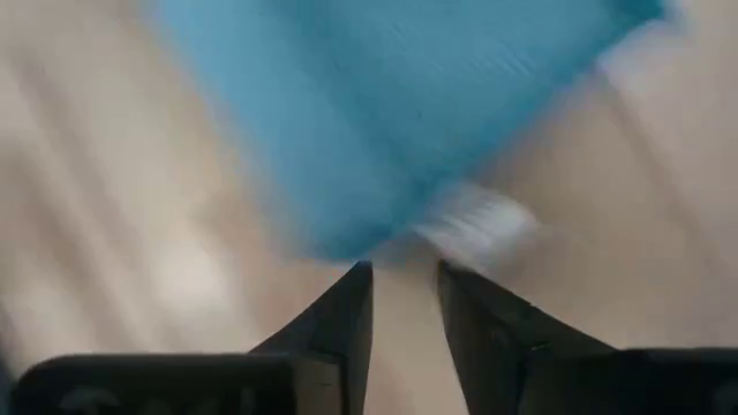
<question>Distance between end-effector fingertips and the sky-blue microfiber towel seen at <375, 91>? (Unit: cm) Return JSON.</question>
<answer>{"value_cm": 5.3}</answer>
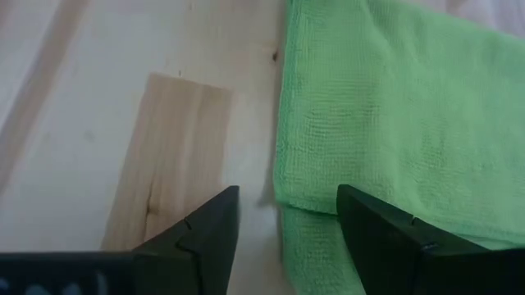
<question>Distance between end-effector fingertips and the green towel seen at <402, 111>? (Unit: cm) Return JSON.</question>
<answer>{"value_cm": 7.9}</answer>
